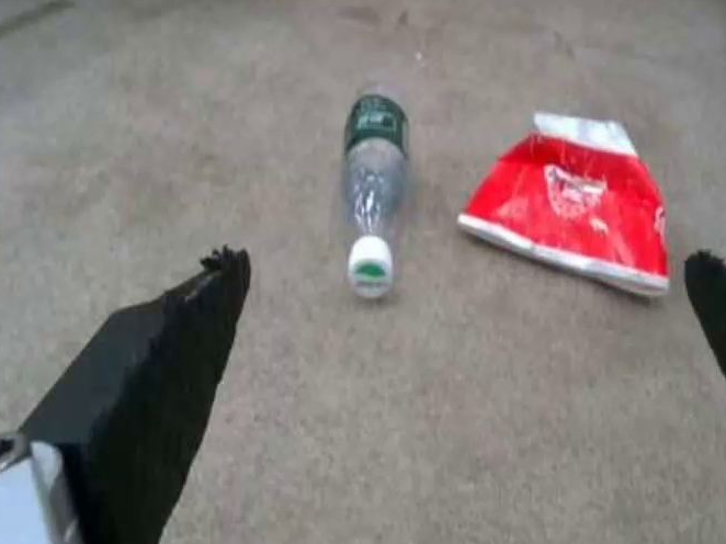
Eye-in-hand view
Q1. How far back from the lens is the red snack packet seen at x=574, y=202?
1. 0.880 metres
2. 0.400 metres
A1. 2

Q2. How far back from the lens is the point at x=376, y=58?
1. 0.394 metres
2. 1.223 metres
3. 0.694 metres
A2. 3

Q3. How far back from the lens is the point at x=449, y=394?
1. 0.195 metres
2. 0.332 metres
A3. 2

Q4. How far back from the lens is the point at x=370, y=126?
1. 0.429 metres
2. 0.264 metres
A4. 1

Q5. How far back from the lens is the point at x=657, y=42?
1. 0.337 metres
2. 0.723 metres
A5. 2

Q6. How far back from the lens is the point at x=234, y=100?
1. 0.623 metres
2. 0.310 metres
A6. 1

